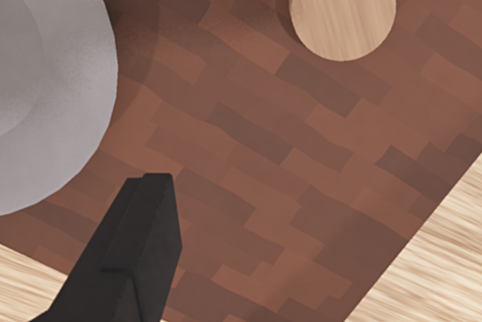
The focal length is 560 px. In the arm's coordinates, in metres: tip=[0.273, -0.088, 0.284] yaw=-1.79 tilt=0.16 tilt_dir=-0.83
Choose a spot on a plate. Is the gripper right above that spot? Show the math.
Plate: pixel (10, 60)
Where the gripper would land: (317, 36)
Error right in the image ≈ -0.174 m
Error up in the image ≈ -0.012 m
Image right, in the arm's axes = (cos(yaw), sin(yaw)) = (cos(-1.79), sin(-1.79)) = (-0.217, -0.976)
Image up, in the arm's axes = (-sin(yaw), cos(yaw)) = (0.976, -0.217)
Move = error right × image right + error up × image up = -0.174 × (-0.217, -0.976) + (-0.012) × (0.976, -0.217) = (0.026, 0.172) m
Target = tip + move = (0.273, -0.088) + (0.026, 0.172) = (0.299, 0.084) m
Distance to move = √(0.026² + 0.172²) = 0.174 m
Lined up (within 0.02 m)? 0.174 ≥ 0.02, so no
